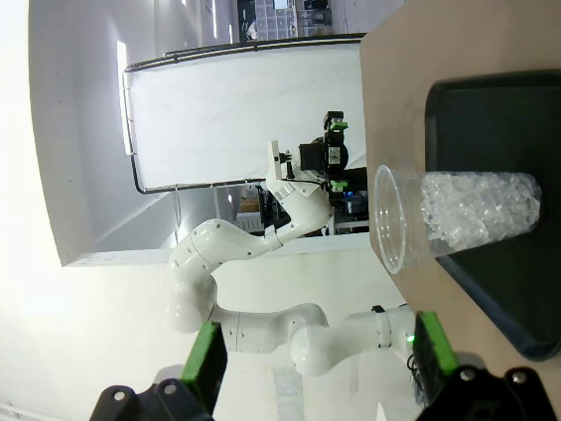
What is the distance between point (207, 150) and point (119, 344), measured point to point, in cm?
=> ~116.3 cm
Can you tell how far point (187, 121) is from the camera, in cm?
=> ~200.6 cm
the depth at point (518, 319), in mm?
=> ~340 mm
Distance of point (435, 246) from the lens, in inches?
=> ~11.0 in
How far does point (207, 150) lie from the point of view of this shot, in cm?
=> ~205.4 cm
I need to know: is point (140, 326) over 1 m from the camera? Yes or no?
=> Yes
